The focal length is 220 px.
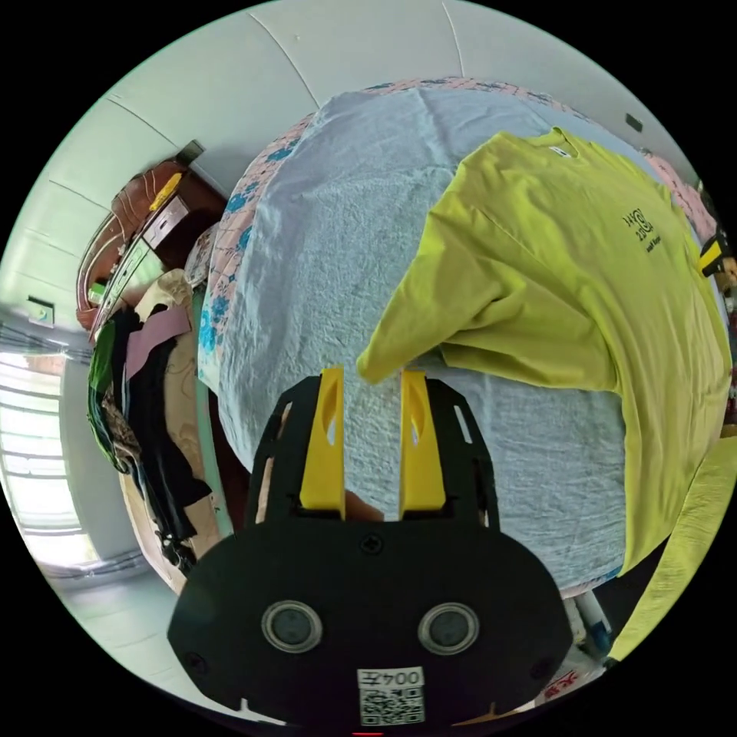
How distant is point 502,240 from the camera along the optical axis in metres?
0.17

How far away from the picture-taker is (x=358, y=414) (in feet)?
0.65

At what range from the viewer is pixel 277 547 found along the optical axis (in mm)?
43

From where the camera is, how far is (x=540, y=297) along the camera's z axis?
0.15 meters

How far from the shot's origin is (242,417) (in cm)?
21.2

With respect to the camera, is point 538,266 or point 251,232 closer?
point 538,266

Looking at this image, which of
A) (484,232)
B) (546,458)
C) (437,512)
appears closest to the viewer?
(437,512)

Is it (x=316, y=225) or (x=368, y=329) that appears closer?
(x=368, y=329)

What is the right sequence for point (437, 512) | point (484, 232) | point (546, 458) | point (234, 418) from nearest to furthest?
point (437, 512), point (546, 458), point (484, 232), point (234, 418)

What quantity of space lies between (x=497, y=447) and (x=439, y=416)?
0.12 m

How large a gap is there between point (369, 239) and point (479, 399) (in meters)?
0.20

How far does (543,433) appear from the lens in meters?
0.15

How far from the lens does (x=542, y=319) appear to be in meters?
0.15

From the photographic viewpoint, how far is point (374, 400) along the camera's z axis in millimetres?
195

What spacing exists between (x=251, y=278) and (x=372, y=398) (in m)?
0.21

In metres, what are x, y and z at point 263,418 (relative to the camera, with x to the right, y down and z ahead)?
(-0.116, 0.047, 0.213)

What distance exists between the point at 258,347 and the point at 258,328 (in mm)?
23

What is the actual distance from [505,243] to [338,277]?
7.07 inches

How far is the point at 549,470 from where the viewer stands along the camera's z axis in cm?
14.5

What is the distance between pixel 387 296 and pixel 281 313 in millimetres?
120

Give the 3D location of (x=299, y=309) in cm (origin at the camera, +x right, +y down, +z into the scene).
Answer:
(-8.0, -7.1, 22.6)

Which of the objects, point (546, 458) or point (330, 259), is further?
point (330, 259)

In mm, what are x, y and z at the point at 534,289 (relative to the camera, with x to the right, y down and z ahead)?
(140, -73, 147)
